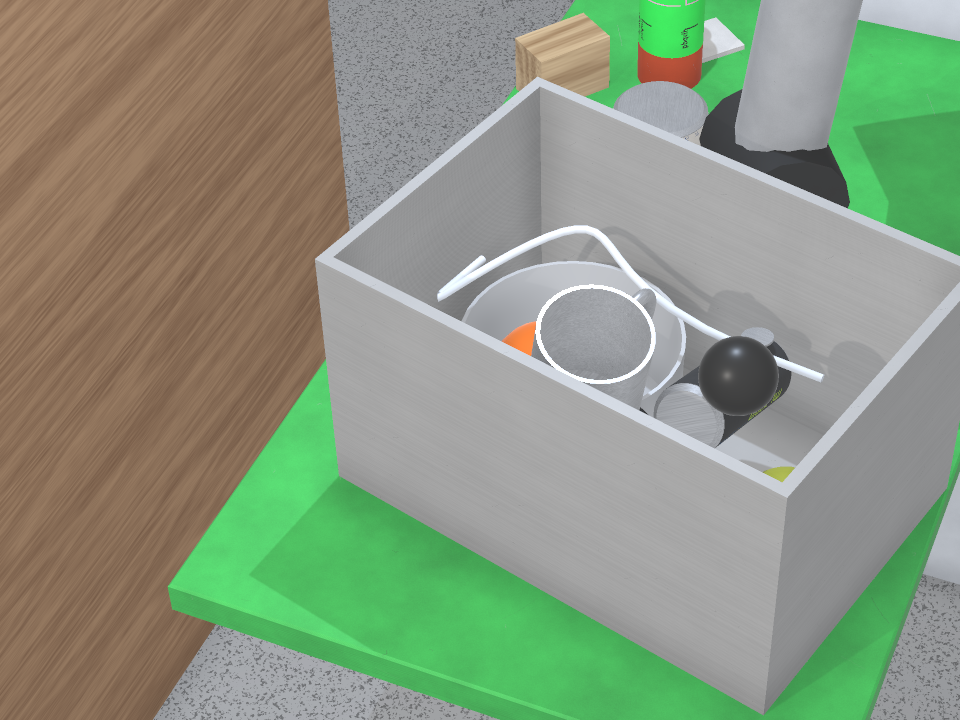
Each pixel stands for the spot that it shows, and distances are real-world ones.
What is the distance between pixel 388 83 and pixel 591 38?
1.355 m

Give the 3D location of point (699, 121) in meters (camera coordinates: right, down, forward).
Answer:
(0.195, -0.212, 1.837)

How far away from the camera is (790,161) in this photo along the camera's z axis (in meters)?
1.587

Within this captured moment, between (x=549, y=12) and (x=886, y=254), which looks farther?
(x=549, y=12)

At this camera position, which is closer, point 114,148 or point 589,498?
point 589,498

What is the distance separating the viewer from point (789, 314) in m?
1.543

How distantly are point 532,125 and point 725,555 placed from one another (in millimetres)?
413

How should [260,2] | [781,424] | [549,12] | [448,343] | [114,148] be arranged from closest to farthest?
1. [448,343]
2. [781,424]
3. [114,148]
4. [260,2]
5. [549,12]

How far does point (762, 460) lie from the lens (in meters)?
1.581

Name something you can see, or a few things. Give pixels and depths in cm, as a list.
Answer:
- coin (760, 335): 150.6 cm
- block (565, 56): 188.0 cm

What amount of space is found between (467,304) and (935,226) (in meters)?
0.436

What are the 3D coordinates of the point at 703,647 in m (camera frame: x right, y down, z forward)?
(0.152, 0.196, 1.411)

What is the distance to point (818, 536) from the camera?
1.346 m

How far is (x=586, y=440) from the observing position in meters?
1.357

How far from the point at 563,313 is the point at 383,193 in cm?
162.2

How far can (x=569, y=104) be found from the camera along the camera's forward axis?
1.561 meters

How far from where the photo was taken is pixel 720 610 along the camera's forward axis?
1.373m

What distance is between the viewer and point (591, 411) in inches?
52.57
